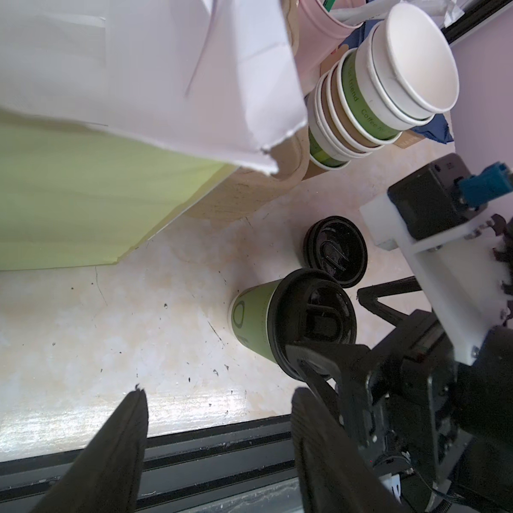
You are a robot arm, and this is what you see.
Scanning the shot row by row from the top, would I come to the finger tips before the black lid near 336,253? No.
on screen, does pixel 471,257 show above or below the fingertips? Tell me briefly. Pixel 471,257 appears above the fingertips in the shot.
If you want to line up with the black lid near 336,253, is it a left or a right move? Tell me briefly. From what I can see, right.
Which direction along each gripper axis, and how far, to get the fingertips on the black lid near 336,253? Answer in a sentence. It's 6.6 inches to the right, 3.9 inches down and 11.3 inches forward in the gripper's frame.
